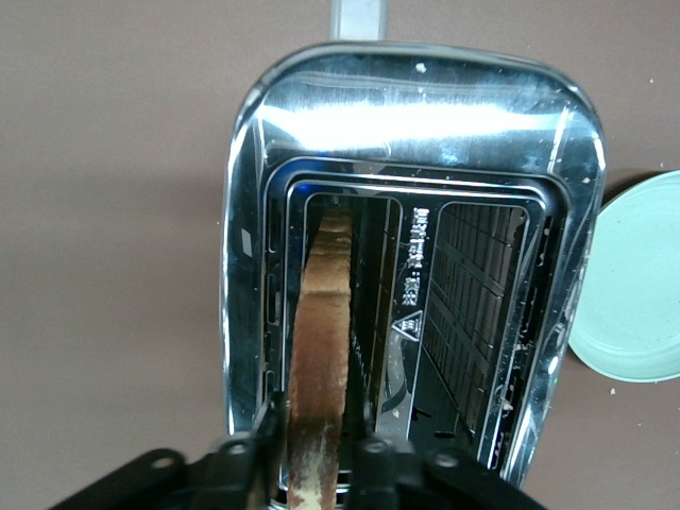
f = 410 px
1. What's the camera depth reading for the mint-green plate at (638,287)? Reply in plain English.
Around 37.9cm.
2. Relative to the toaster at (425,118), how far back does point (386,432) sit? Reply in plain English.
Point (386,432) sits 4.4cm further back.
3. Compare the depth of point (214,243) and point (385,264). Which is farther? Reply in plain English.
Point (214,243) is the farther one.
